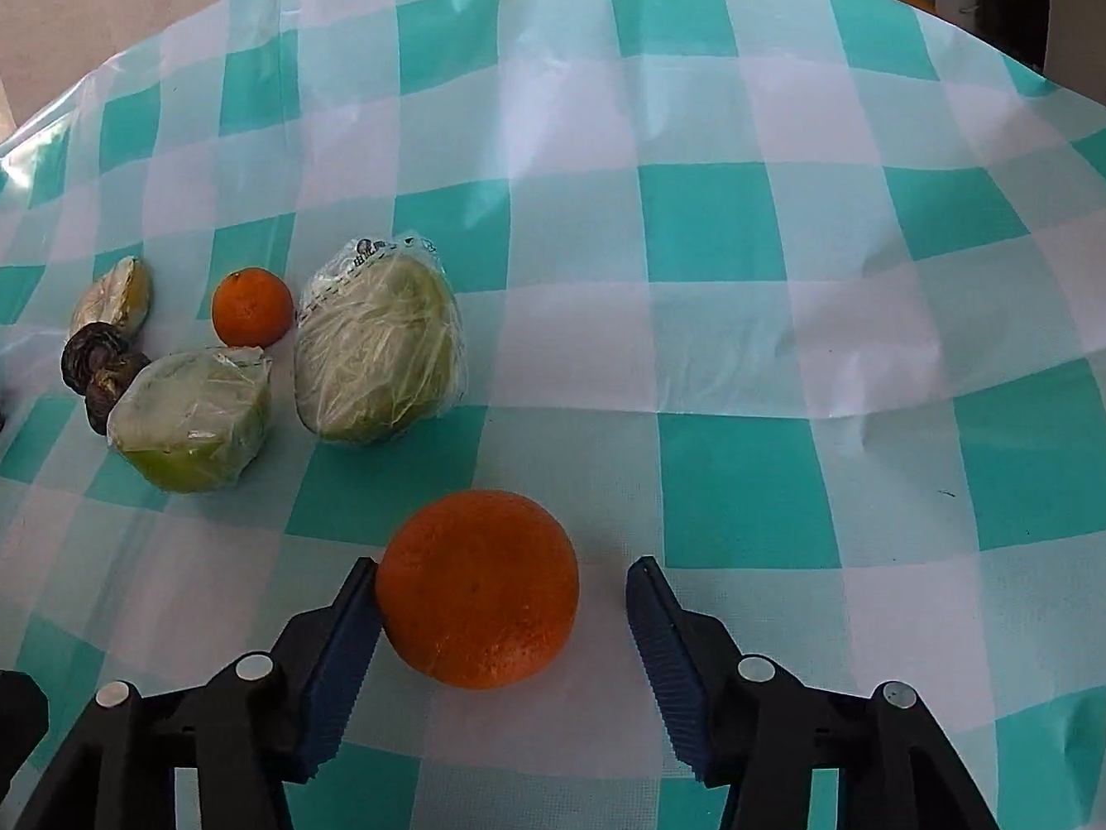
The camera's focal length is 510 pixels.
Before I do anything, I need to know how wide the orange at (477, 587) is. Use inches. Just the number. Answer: 1.7
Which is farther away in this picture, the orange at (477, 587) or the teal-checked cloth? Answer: teal-checked cloth
